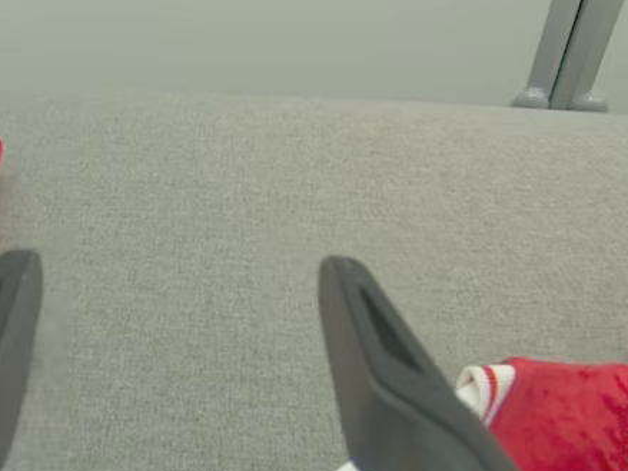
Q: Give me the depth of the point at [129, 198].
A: Roughly 35.1 centimetres
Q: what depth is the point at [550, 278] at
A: Roughly 33.4 centimetres
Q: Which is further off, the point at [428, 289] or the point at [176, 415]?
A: The point at [428, 289]
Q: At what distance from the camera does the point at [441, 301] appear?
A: Roughly 31.2 centimetres
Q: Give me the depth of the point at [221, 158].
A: Roughly 39.4 centimetres
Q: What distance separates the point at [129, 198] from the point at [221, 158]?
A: Roughly 6.5 centimetres
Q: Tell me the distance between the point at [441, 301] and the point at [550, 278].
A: Roughly 5.5 centimetres
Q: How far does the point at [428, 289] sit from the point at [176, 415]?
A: Roughly 12.6 centimetres
